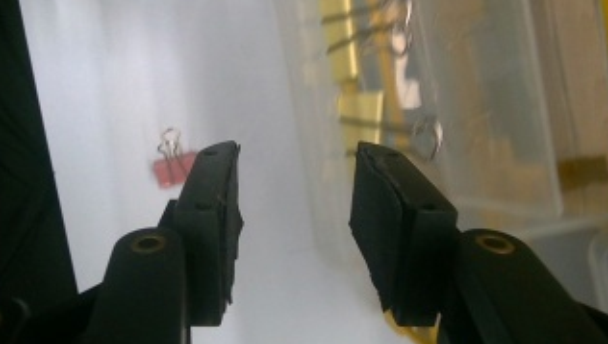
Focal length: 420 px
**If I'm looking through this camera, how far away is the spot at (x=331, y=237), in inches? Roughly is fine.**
17

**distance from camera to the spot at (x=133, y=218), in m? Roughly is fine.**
0.40

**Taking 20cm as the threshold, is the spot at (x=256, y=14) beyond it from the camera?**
yes

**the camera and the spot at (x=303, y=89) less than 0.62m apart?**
yes

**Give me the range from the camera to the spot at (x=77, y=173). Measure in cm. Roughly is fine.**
39

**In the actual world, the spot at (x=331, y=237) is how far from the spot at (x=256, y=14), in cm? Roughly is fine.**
24

